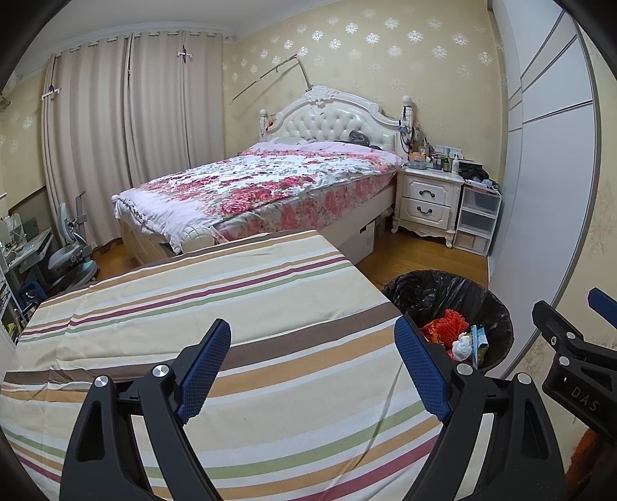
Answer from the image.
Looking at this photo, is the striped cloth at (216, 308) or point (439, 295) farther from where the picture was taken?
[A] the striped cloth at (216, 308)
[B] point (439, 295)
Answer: [B] point (439, 295)
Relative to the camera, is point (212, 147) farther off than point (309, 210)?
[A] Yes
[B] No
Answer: [A] Yes
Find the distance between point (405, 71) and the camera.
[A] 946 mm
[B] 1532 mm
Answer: [B] 1532 mm
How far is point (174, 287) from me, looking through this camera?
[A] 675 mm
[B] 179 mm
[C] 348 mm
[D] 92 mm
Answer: [C] 348 mm
